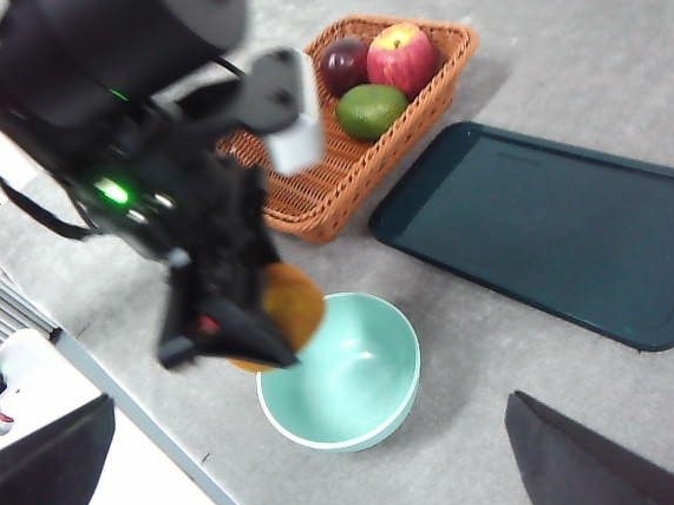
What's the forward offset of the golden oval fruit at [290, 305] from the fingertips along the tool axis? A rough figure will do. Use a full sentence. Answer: The gripper's remaining advance to be level with the golden oval fruit at [290, 305] is 17 centimetres.
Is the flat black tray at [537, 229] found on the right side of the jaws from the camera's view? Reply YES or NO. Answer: YES
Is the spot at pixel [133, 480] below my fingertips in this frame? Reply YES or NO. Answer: YES.
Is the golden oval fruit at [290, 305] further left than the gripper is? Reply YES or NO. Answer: YES
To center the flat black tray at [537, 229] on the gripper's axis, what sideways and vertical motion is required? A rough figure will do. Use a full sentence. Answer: It's 19 centimetres to the right and 5 centimetres down in the gripper's frame.
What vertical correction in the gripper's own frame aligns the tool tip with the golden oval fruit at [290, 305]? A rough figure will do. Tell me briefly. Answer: Move the gripper 5 centimetres down.
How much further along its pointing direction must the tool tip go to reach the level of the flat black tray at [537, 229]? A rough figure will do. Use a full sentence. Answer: The approach-axis offset between the TCP and the flat black tray at [537, 229] is 32 centimetres.
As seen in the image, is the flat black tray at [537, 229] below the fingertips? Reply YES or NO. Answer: NO.
